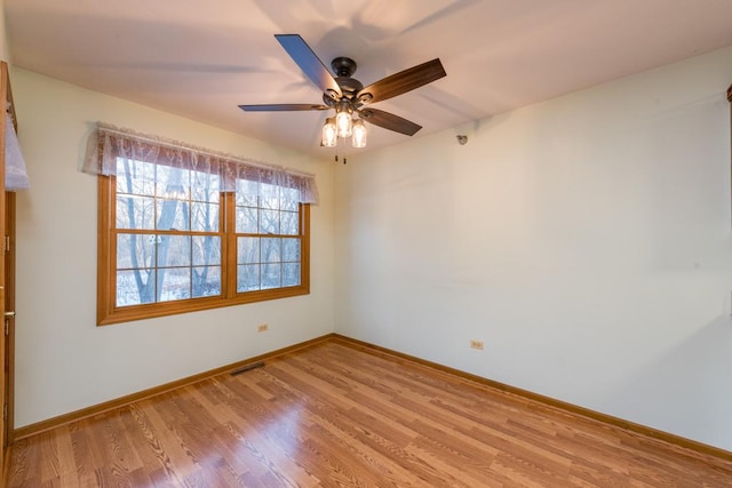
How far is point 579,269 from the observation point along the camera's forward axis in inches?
96.6

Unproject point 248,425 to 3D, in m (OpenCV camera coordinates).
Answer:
(-0.89, 1.38, 2.28)

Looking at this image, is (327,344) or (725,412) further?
(327,344)

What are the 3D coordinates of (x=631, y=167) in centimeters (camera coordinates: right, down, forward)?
(197, -57, 224)

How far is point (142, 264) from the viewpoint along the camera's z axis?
2.72 metres

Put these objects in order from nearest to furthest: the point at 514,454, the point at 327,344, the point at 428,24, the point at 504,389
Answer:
the point at 428,24 < the point at 514,454 < the point at 504,389 < the point at 327,344

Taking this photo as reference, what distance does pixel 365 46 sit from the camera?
1.87m

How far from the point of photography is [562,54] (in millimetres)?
1968

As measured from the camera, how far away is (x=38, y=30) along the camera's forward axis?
1764 millimetres

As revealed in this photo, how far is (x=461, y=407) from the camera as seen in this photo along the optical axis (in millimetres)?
2562

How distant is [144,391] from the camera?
266cm

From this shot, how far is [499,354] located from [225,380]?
2688 mm

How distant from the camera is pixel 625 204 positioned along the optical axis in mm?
2262

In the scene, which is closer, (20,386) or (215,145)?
(20,386)

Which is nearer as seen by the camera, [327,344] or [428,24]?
[428,24]

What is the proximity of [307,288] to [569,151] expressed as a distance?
324cm

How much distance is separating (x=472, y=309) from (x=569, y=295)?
33.1 inches

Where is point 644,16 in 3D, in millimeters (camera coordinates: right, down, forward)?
(1521, -1243, 1649)

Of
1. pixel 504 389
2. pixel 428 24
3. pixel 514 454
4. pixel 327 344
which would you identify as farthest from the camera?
pixel 327 344

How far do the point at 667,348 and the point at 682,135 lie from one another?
1471mm

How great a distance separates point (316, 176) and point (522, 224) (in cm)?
267

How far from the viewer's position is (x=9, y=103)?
1807 mm

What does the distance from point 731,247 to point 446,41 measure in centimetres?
223
